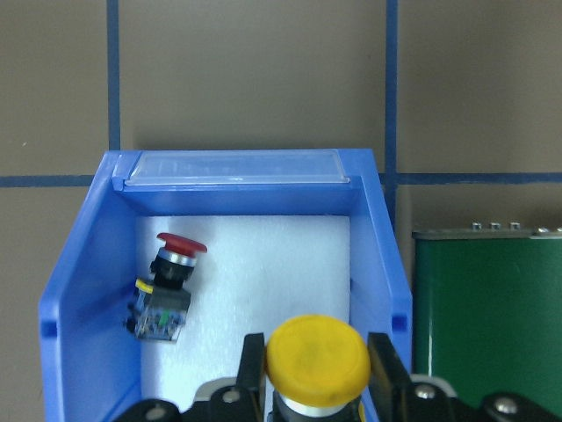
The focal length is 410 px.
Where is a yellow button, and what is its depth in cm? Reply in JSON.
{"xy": [319, 367], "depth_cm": 13.5}
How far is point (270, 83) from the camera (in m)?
0.35
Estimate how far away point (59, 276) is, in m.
0.24
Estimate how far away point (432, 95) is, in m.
0.36
